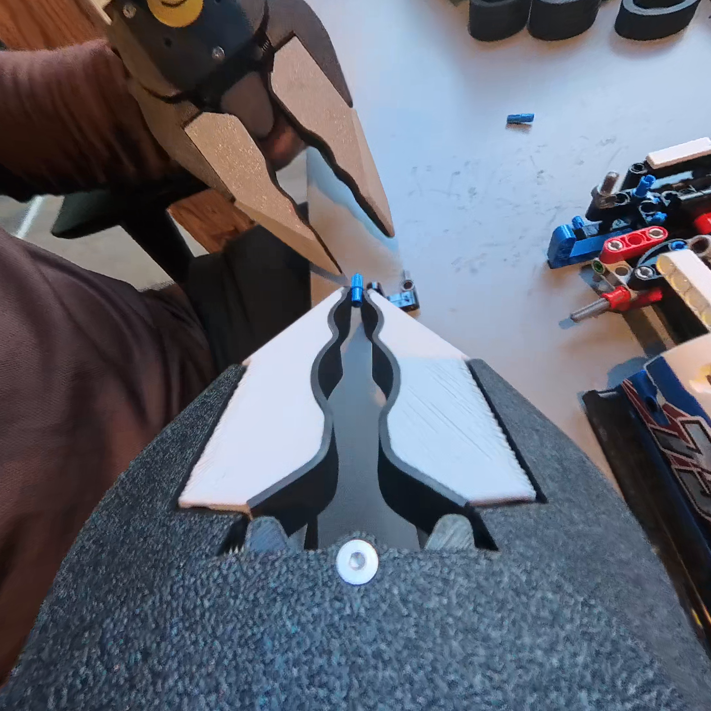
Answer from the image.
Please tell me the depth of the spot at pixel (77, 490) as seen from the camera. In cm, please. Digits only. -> 19.6
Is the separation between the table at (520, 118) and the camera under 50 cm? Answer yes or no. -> Yes.
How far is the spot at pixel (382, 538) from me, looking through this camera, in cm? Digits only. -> 15.6
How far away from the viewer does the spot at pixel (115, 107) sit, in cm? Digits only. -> 26.2
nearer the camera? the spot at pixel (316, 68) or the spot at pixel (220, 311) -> spot at pixel (316, 68)
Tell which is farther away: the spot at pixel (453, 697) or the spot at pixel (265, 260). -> spot at pixel (265, 260)
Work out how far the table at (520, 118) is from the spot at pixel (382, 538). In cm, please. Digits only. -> 24.9
